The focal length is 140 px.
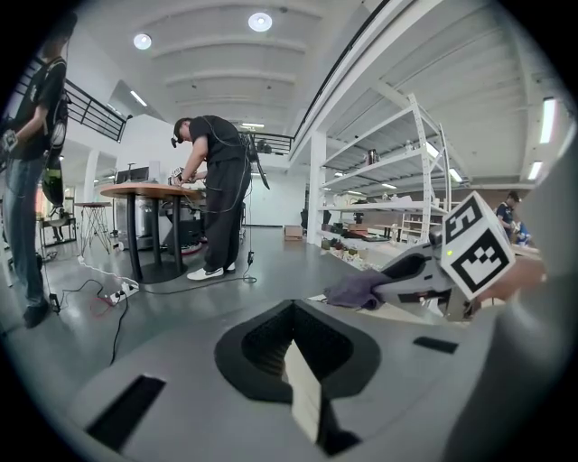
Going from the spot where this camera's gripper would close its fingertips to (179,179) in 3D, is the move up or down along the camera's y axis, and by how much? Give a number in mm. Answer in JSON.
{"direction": "up", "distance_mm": 473}

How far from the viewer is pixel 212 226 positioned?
947 mm

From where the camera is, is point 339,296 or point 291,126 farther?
point 291,126

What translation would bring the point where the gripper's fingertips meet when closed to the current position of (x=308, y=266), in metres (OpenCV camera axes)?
(0.198, 0.343, 1.428)

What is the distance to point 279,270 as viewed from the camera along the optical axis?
4.591ft

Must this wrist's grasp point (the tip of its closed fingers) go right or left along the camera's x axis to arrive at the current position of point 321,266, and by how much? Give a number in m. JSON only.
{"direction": "right", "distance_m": 0.358}

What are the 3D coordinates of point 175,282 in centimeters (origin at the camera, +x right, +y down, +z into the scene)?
(-93.8, 41.3, 87.9)

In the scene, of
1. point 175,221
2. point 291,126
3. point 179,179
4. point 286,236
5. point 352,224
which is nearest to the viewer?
point 179,179

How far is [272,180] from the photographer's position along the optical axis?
5.579 metres

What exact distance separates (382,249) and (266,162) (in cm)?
457.8

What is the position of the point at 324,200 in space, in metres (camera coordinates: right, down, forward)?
(0.663, -0.618, 2.566)

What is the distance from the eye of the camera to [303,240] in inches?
125.80

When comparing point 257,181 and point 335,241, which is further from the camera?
point 257,181

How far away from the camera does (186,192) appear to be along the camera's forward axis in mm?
883

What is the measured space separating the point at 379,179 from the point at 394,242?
2.941ft

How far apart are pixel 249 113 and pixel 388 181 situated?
6.949 metres

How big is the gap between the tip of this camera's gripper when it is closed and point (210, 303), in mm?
910

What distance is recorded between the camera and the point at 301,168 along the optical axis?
15.658 ft

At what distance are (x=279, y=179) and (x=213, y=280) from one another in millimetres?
5339

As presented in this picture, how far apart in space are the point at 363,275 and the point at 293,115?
691.5 cm

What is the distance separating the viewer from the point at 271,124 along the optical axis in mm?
5971

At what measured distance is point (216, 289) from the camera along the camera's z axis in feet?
3.006

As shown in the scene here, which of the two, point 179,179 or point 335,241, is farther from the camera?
point 335,241

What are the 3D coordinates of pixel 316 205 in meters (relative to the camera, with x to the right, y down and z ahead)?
(0.499, -0.524, 2.562)

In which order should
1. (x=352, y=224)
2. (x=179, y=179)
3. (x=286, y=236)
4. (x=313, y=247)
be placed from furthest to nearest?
(x=286, y=236), (x=313, y=247), (x=352, y=224), (x=179, y=179)

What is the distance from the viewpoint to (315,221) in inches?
102.48

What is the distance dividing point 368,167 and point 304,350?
168.6 centimetres
